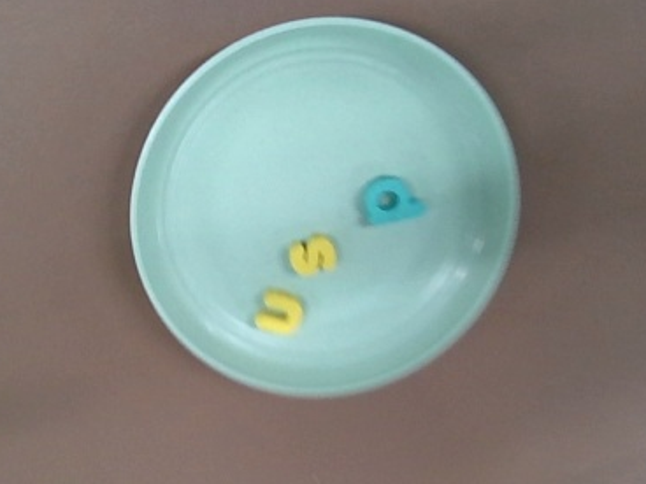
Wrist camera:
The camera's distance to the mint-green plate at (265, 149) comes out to 34.4 cm.
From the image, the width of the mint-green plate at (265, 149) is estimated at 19.8 cm.
